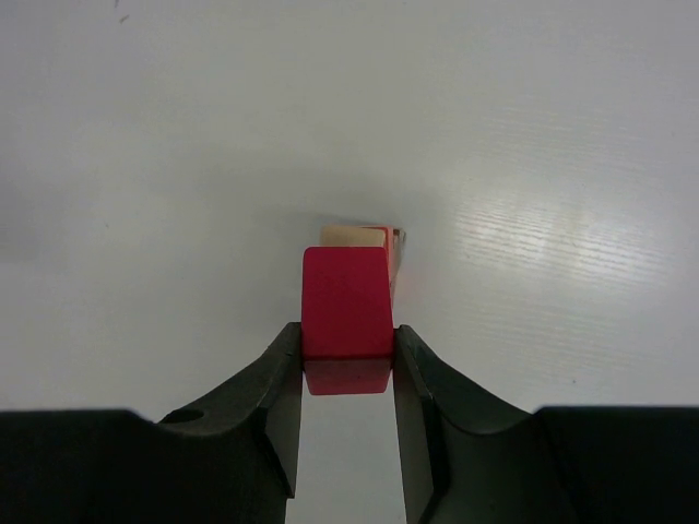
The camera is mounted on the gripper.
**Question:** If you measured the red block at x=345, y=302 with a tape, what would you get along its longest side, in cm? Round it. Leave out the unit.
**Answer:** 5

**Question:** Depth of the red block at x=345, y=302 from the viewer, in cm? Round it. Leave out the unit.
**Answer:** 14

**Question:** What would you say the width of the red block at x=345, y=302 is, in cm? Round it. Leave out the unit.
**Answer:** 3

